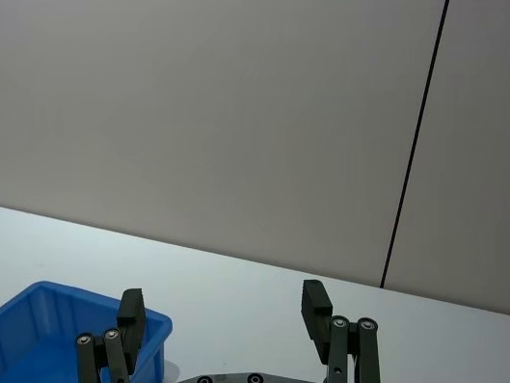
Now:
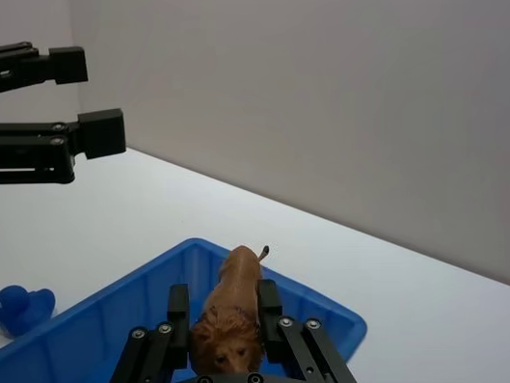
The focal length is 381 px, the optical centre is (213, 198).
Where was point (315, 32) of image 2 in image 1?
[130, 94]
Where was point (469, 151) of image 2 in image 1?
[251, 178]
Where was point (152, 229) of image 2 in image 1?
[7, 278]
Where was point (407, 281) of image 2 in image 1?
[225, 282]
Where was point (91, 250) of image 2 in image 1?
out of view
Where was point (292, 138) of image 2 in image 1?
[128, 179]
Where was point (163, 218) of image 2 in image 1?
[18, 267]
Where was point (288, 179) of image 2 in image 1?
[131, 214]
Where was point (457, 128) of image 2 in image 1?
[241, 162]
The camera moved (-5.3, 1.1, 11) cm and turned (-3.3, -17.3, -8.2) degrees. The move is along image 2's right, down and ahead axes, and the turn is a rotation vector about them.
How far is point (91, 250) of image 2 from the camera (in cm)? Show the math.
Match in image 1: out of view, so can't triangulate
Depth by eye ≈ 48.2 cm
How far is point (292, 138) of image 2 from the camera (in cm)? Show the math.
Match in image 1: (128, 179)
Lens distortion: small
With the camera's turn undone = (128, 179) rotated by (3.3, 17.3, 8.2) degrees = (249, 154)
Parallax in x = 249 - 292 = -43 px
Pixels from centre = 249 - 213 = 36 px
Depth = (focal length · move right - pixels from centre · move ahead) / parallax = (381 · (-5.3) - 36 · 11) / (-43) = (-2019.3 - 396) / (-43) = -2415.3 / (-43) = 56.2 cm
